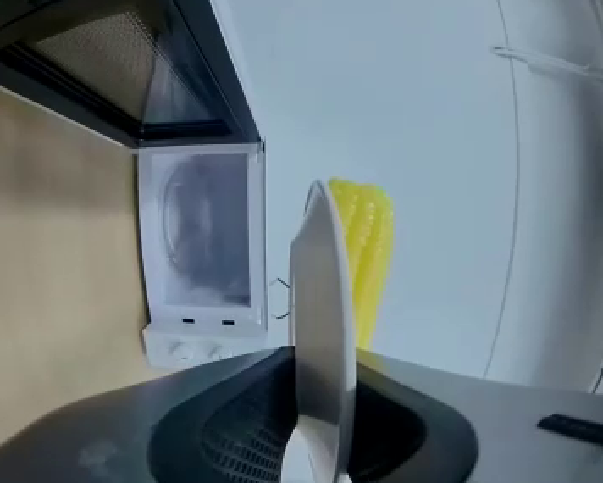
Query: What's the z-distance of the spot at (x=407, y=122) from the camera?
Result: about 0.893m
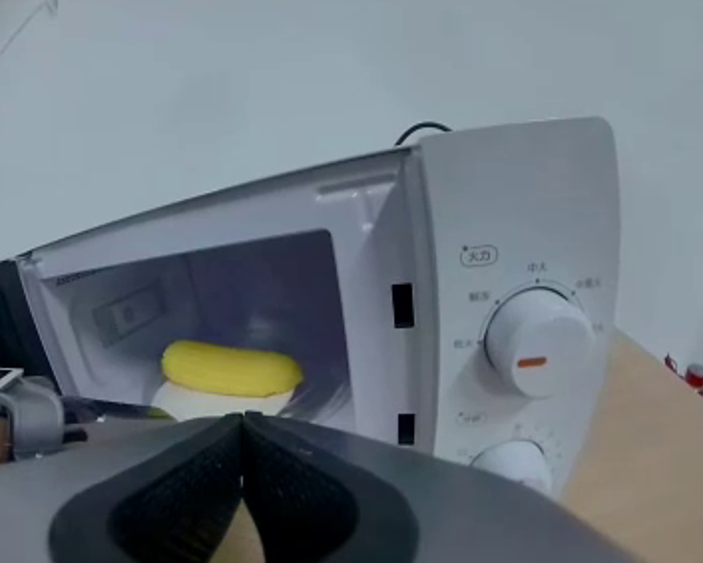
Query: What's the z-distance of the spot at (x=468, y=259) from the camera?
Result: about 0.110m
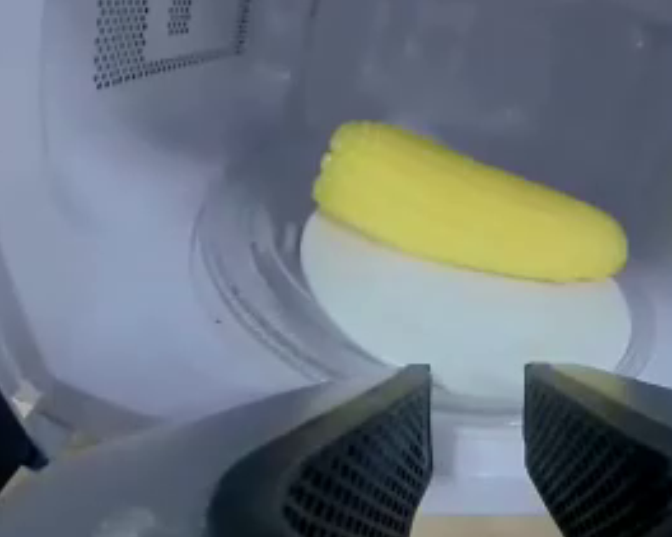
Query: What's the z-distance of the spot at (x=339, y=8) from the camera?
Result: about 0.235m
